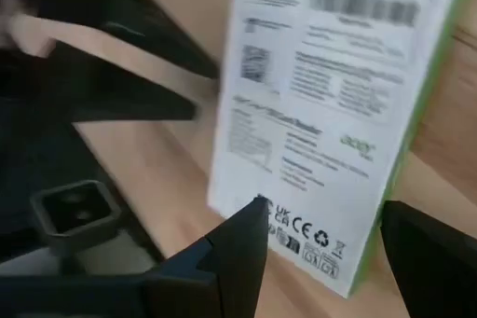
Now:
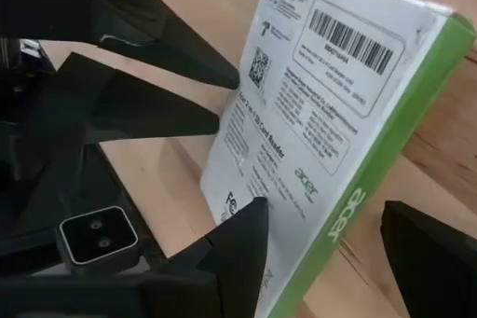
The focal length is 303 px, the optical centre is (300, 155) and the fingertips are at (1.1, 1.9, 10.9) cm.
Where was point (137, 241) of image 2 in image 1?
[116, 214]
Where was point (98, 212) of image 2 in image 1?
[76, 186]
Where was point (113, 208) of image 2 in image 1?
[91, 182]
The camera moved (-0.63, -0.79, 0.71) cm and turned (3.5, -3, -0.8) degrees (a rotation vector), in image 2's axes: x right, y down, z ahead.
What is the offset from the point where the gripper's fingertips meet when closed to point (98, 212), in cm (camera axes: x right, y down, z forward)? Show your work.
In image 1: (76, 186)
Lens distortion: small
With the camera's turn undone = (76, 186) rotated by (-3.5, 3, 0.8) degrees = (98, 200)
Parallax in y = 200 - 212 = -12 px
Pixels from centre = 200 - 155 = 45 px
Depth = (focal length * move down - pixels from centre * move ahead) / parallax = (303 * (-0.79) - 45 * 0.71) / (-12) = (-239.37 - 31.95) / (-12) = -271.32 / (-12) = 22.6 cm
Right of the camera ~ -15.3 cm
Down from the camera ~ 4.3 cm
From the fingertips = (right, down, depth) - fingertips = (-15.3, 4.3, 22.6) - (1.1, 1.9, 10.9) = (-16.4, 2.4, 11.7) cm
Is that point where the fingertips would close? no
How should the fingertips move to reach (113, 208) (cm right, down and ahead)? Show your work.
In image 1: (91, 182)
Lens distortion: small
With the camera's turn undone = (91, 182) rotated by (-3.5, 3, 0.8) degrees = (112, 197)
Parallax in y = 197 - 208 = -11 px
Pixels from centre = 197 - 155 = 42 px
Depth = (focal length * move down - pixels from centre * move ahead) / parallax = (303 * (-0.79) - 42 * 0.71) / (-11) = (-239.37 - 29.82) / (-11) = -269.19 / (-11) = 24.5 cm
Right of the camera ~ -15.4 cm
Down from the camera ~ 4.3 cm
From the fingertips = (right, down, depth) - fingertips = (-15.4, 4.3, 24.5) - (1.1, 1.9, 10.9) = (-16.5, 2.4, 13.6) cm
Is that point where the fingertips would close? no
